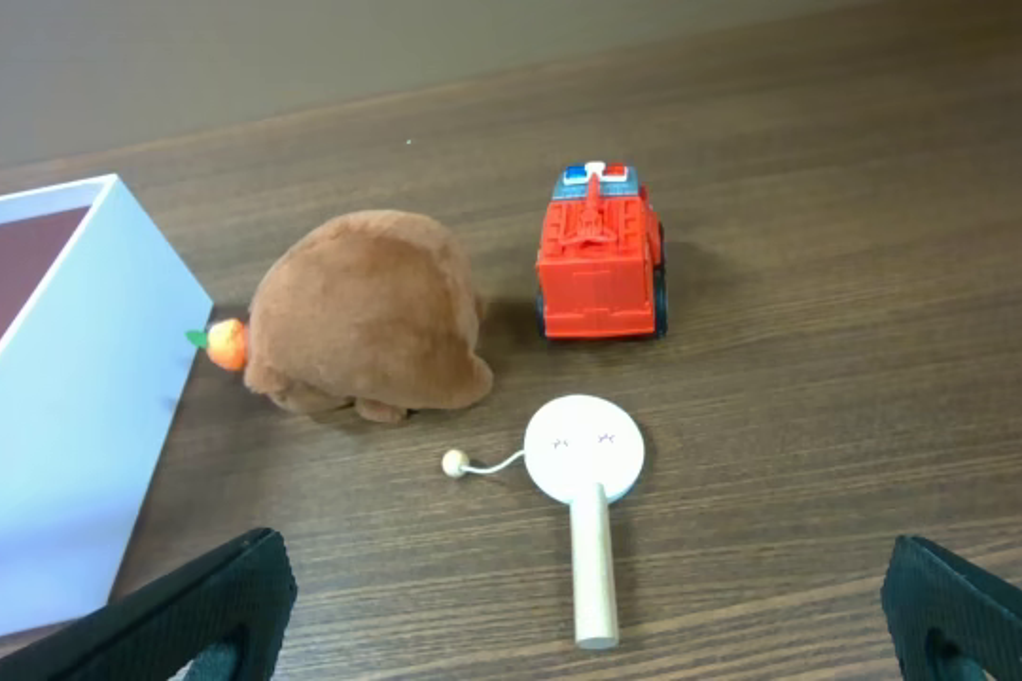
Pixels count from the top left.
* **the brown plush at column 368, row 305 to the red toy truck at column 602, row 294 dist:** 9.9 cm
